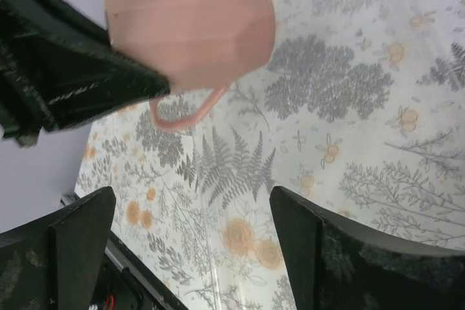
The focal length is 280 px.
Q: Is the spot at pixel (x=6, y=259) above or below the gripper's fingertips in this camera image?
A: below
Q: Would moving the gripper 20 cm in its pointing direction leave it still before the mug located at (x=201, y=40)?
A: no
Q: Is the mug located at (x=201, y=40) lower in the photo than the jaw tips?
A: no
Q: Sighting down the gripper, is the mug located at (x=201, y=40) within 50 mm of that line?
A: yes
